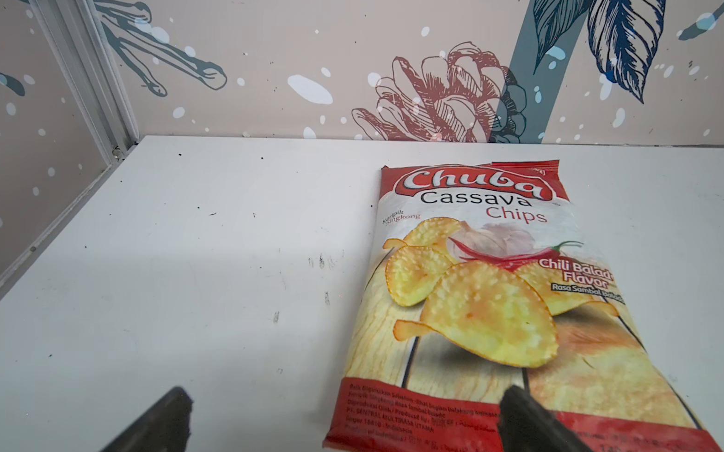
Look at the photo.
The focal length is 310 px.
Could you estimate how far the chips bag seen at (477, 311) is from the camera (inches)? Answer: About 7.6 inches.
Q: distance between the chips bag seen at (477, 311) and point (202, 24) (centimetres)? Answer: About 42.7 centimetres.
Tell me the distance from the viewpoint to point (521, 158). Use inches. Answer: About 17.2 inches.
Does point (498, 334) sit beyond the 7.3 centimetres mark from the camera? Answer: Yes.
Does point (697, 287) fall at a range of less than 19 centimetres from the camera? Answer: No.
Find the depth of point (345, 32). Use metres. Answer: About 0.397 metres.
